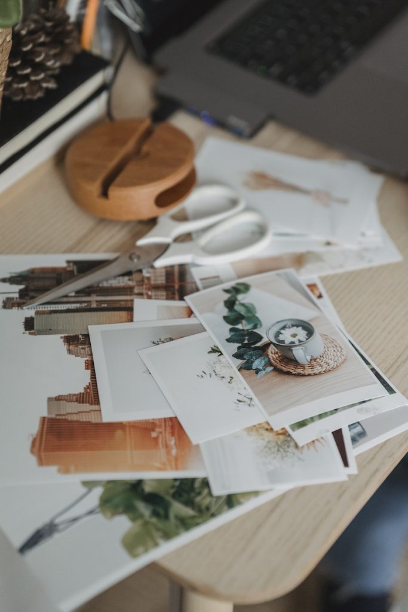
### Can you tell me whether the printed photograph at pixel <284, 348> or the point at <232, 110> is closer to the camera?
The printed photograph at pixel <284, 348>.

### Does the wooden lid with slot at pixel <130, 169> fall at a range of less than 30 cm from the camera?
Nope.

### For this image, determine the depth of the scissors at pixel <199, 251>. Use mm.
About 640 mm.

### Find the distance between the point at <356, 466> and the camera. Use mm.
About 537 mm.

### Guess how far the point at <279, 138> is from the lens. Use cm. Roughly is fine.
About 75 cm.

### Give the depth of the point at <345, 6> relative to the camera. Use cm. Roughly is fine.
About 81 cm.

